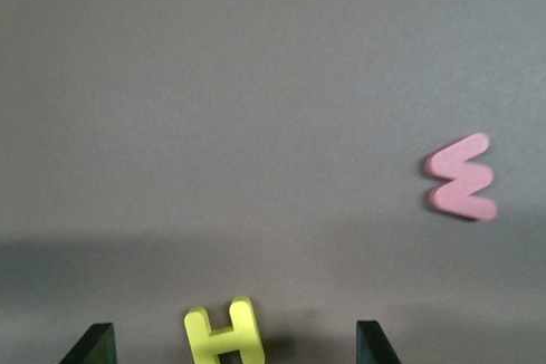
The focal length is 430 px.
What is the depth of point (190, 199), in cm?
19.6
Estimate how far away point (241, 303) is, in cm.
18.5
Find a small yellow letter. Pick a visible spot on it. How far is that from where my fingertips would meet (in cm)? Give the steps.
Where the fingertips would meet: at (236, 330), depth ≈ 16.4 cm
Small yellow letter: at (209, 343), depth ≈ 18.6 cm
Ahead = object depth − fingertip depth = 18.6 − 16.4 = 2.2 cm
Right of the fingertips ≈ -1.3 cm
Down from the fingertips ≈ 1.4 cm
Total distance = √(ahead² + right² + down²) = √(2.2² + (-1.3)² + 1.4²) = 2.9 cm
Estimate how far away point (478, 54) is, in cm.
18.5
